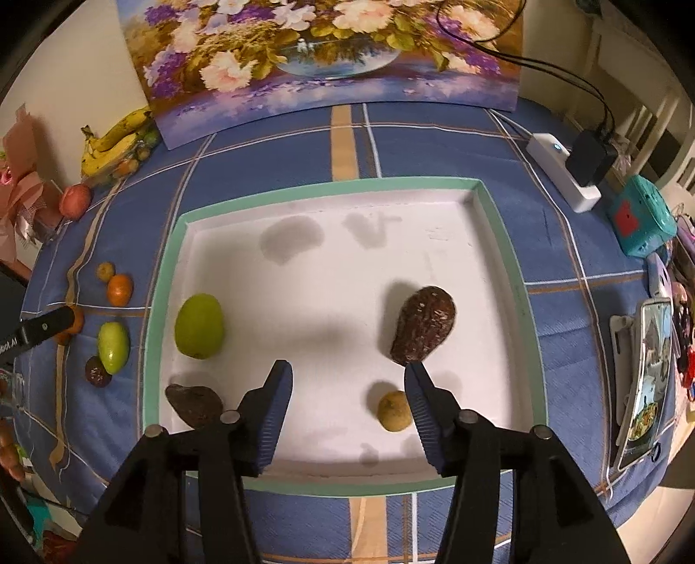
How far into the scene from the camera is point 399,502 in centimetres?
14.4

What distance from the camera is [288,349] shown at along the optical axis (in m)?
0.19

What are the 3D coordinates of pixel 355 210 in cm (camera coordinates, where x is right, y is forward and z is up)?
(0.8, 23.3, 7.9)

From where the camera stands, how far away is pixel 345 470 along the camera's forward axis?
158 millimetres

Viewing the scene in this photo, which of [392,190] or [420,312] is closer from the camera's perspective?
[420,312]

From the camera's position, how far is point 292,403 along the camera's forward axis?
0.584 feet

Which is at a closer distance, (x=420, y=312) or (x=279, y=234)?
(x=420, y=312)

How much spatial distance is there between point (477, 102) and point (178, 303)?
479 mm

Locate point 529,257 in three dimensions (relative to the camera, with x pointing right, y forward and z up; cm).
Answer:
(16.9, 20.2, 3.8)

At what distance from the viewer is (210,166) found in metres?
0.29

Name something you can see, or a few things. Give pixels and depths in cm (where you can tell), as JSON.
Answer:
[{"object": "flower painting", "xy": [326, 57]}, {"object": "white tray", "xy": [164, 304], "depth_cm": 20.0}, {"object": "teal box", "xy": [643, 221]}, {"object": "power strip", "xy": [564, 173]}, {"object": "small brown fruit", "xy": [394, 411], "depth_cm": 15.1}, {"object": "phone", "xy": [647, 372]}]

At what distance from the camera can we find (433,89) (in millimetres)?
285

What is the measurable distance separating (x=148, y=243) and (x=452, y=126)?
16.21 inches

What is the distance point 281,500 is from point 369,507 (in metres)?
0.06

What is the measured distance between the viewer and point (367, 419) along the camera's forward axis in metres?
0.17

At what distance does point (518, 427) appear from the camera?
0.496 ft

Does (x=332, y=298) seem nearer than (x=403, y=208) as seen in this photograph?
Yes

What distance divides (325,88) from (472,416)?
0.41m
